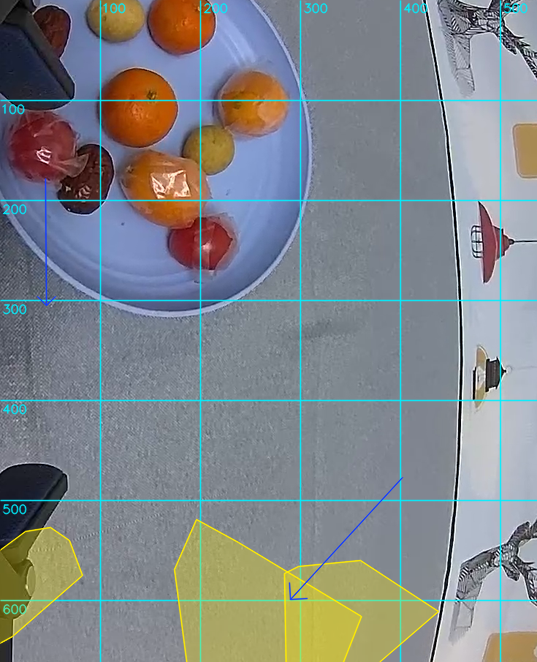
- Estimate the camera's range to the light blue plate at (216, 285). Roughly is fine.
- Approx. 274 millimeters
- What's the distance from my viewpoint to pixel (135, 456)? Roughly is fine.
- Approx. 264 millimeters
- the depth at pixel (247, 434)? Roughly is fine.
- Approx. 317 millimeters
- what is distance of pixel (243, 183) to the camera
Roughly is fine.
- Approx. 300 millimeters
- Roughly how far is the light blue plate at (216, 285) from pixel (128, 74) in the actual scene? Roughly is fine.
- Approx. 112 millimeters
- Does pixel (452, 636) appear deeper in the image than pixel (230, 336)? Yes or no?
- Yes
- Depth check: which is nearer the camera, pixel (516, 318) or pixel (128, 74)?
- Pixel (128, 74)
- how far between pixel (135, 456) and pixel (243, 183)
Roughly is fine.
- Approx. 159 millimeters
